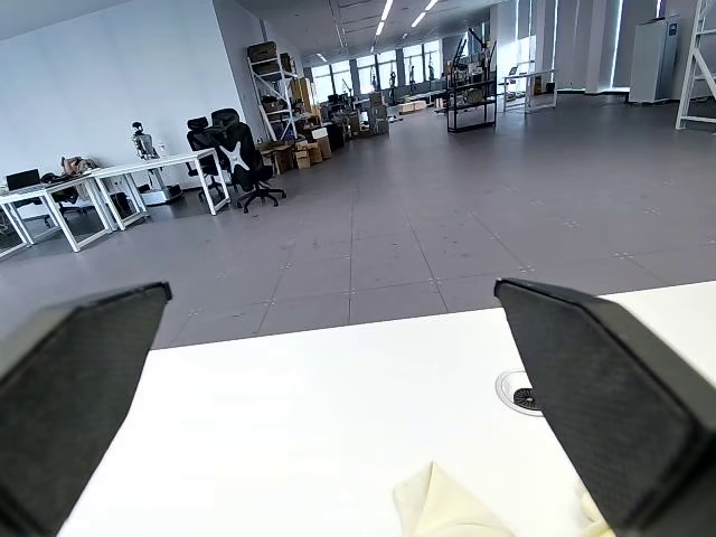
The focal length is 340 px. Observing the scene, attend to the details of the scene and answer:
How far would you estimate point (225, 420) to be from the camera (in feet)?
1.351

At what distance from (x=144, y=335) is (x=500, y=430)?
335 mm

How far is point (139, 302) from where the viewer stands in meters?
0.085

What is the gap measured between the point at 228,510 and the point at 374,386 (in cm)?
19.0

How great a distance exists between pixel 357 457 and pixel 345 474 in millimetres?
20

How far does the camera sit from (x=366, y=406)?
1.270 feet

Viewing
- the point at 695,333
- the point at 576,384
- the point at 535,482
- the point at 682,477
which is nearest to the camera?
the point at 682,477

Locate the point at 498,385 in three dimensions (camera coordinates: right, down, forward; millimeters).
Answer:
(157, 114, 378)

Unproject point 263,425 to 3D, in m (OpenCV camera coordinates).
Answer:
(-0.109, 0.164, 0.391)

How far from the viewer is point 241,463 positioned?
1.155 ft

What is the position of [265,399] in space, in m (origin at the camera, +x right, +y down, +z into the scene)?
(-0.116, 0.147, 0.428)

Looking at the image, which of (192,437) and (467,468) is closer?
(467,468)

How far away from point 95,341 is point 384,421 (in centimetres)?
33.6

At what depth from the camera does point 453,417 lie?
35.1cm

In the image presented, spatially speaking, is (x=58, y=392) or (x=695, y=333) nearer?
(x=58, y=392)

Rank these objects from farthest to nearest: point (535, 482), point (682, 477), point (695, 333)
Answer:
point (695, 333), point (535, 482), point (682, 477)

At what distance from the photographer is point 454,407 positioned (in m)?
0.363

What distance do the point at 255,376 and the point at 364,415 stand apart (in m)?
0.177

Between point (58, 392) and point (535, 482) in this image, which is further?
point (535, 482)

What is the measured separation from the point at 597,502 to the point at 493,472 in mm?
273

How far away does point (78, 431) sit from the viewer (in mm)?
62

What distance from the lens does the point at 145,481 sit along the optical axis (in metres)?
0.353

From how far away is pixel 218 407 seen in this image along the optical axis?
1.416ft
